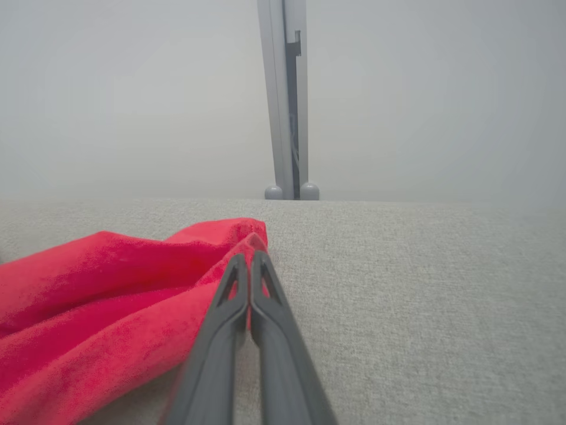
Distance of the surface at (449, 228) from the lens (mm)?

256

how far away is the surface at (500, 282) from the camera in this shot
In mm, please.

197

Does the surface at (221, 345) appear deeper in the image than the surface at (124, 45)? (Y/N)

N

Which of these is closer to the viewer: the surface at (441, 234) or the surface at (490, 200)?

surface at (441, 234)

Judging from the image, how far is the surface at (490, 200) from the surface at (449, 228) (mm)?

396

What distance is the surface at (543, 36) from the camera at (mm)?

438

